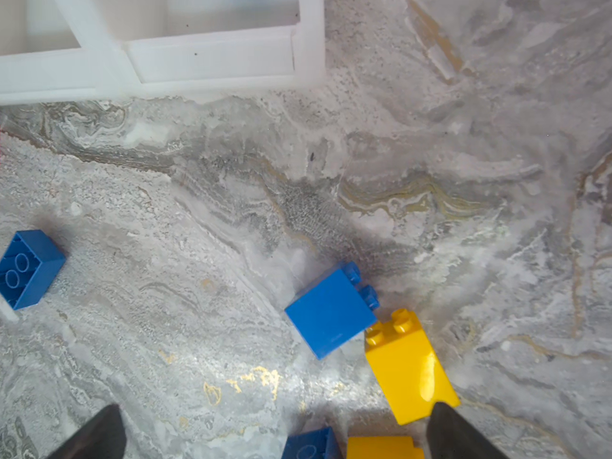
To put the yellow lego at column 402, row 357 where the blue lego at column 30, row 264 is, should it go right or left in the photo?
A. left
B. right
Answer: A
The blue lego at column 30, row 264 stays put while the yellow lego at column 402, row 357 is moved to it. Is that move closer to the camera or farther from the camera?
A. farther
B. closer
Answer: A
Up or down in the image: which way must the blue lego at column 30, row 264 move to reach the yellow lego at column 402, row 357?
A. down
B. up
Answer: A
